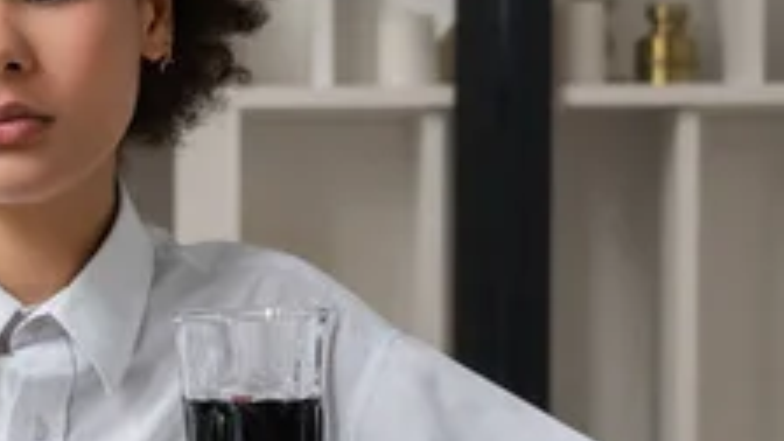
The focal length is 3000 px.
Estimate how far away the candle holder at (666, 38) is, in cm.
310.5
